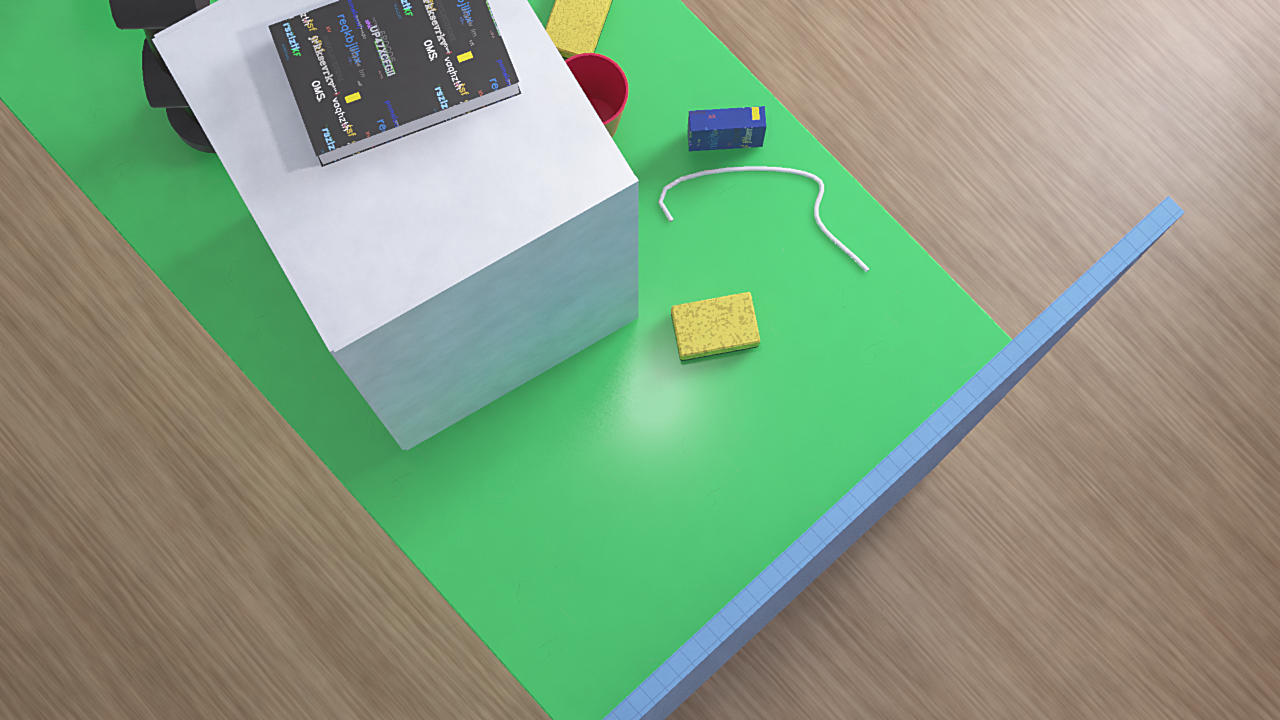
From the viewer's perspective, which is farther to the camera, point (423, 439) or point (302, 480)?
point (302, 480)

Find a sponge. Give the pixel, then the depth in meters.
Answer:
[715, 326], 2.220 meters

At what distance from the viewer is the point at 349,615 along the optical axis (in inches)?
118.48

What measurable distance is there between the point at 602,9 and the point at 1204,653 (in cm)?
145.1

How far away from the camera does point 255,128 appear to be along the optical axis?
5.707 feet

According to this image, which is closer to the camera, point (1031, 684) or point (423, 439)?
point (423, 439)

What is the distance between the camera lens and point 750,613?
1585mm

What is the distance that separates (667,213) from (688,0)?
3.421 feet

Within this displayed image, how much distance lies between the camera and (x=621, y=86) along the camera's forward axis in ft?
7.29

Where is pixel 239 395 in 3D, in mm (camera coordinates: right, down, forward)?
(-642, 57, 3082)

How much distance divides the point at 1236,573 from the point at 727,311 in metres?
1.22

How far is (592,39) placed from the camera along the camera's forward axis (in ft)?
7.53

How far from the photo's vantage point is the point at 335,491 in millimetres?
3050

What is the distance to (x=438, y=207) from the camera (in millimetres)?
1724

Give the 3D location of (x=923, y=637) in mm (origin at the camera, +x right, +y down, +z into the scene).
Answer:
(442, 433, 3002)

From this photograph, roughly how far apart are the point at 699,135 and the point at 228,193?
563 mm

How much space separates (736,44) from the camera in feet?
10.52

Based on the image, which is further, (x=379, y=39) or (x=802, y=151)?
(x=802, y=151)
